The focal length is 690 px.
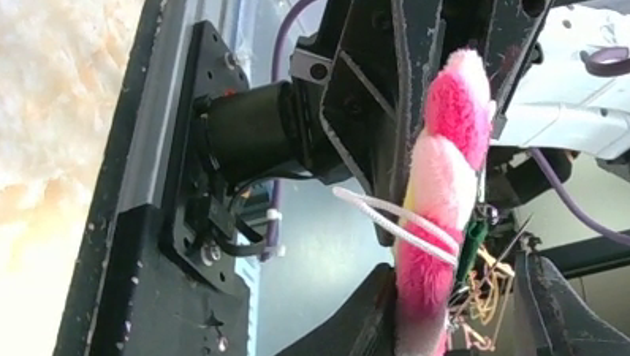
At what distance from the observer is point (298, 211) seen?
2.065 ft

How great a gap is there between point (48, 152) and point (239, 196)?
0.157m

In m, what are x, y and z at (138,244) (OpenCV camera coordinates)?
(-0.089, 0.035, 0.385)

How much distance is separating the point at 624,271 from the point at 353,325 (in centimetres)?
434.9

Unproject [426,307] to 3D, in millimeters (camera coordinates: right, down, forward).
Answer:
(20, 23, 118)

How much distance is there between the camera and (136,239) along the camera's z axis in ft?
1.268

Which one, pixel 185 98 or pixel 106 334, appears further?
pixel 185 98

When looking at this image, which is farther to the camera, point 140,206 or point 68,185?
point 140,206

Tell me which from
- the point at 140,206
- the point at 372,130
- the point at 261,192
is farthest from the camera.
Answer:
the point at 261,192

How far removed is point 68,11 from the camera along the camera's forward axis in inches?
15.09

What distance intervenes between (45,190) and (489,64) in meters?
0.220

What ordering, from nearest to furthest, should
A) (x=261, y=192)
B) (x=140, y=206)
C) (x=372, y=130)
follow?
(x=372, y=130), (x=140, y=206), (x=261, y=192)

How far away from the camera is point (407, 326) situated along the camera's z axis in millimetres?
121

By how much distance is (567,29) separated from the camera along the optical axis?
37.9 centimetres

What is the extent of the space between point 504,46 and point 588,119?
0.928 feet

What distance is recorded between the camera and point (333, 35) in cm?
24.0

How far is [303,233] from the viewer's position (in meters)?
0.627

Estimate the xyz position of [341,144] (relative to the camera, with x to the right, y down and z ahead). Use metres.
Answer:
(0.009, -0.010, 0.219)

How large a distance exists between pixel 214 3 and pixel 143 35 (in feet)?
0.389

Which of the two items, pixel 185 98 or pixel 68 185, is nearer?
pixel 68 185

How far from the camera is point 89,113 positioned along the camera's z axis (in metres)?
0.376

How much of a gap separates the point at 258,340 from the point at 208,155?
5.15 inches

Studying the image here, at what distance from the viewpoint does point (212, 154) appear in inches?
18.00
